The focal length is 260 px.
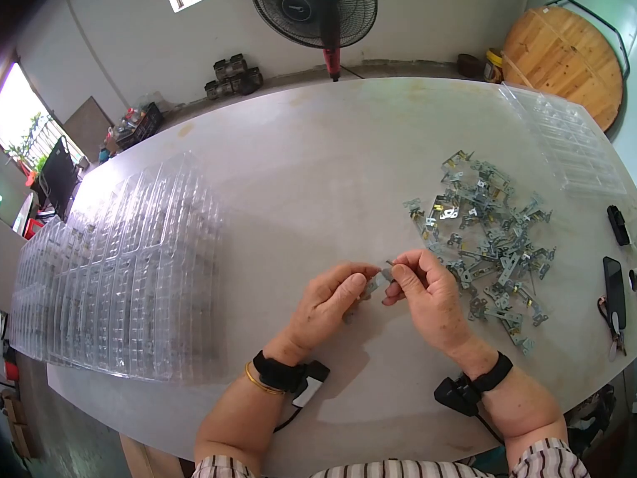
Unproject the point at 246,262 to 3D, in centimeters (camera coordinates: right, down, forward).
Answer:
(-13.1, 4.1, 45.0)

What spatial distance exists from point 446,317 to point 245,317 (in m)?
0.313

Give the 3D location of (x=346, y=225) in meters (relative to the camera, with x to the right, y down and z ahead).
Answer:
(0.048, -0.023, 0.442)

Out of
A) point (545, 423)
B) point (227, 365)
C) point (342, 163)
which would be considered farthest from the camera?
point (342, 163)

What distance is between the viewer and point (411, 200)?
421 millimetres

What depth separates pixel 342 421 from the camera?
0.308m

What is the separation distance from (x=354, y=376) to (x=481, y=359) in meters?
0.184

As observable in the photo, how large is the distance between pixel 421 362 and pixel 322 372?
0.493 feet

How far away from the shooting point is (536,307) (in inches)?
12.18

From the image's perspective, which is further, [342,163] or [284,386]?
[342,163]

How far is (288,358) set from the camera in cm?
30.5

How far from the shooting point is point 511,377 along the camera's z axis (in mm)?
221

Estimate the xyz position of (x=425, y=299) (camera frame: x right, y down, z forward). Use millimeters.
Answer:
(123, 70, 275)

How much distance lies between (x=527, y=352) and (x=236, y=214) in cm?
58.3

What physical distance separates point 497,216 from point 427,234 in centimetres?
15.6

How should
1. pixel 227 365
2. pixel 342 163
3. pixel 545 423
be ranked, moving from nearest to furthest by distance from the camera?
pixel 545 423
pixel 227 365
pixel 342 163

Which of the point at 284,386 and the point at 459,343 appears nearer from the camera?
the point at 459,343

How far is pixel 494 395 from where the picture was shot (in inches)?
8.91

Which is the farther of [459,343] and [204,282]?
[204,282]

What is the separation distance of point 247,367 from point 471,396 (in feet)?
0.995

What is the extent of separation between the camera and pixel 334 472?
0.209 metres

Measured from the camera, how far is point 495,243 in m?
0.374

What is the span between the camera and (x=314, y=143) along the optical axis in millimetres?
552
